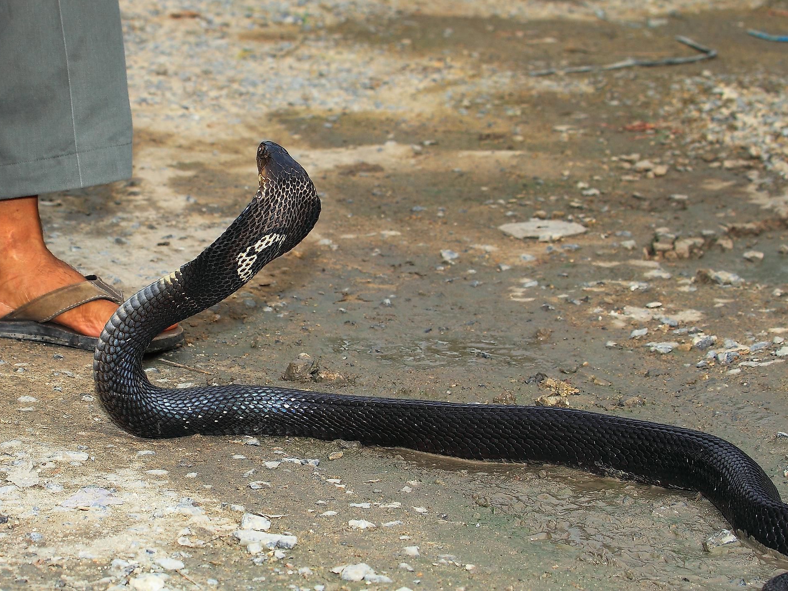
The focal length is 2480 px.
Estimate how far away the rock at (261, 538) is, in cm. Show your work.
Endpoints: (233, 535), (297, 541)
Actual size ≈ 6.3 cm
Size in pixels = √((297 − 233)² + (541 − 535)²) = 64 px
Depth = focal length × actual size / size in pixels = 2480 × 6.3 / 64 = 244.1 cm
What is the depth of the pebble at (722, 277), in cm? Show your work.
Endpoints: (696, 275), (744, 280)
Actual size ≈ 5.9 cm
Size in pixels = √((744 − 696)² + (280 − 275)²) = 48 px
Depth = focal length × actual size / size in pixels = 2480 × 5.9 / 48 = 304.8 cm
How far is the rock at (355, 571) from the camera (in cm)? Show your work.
Endpoints: (333, 572), (370, 567)
Actual size ≈ 3.6 cm
Size in pixels = √((370 − 333)² + (572 − 567)²) = 37 px
Depth = focal length × actual size / size in pixels = 2480 × 3.6 / 37 = 241.3 cm
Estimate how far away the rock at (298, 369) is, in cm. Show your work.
Endpoints: (285, 369), (319, 369)
Actual size ≈ 3.8 cm
Size in pixels = 319 − 285 = 34 px
Depth = focal length × actual size / size in pixels = 2480 × 3.8 / 34 = 277.2 cm
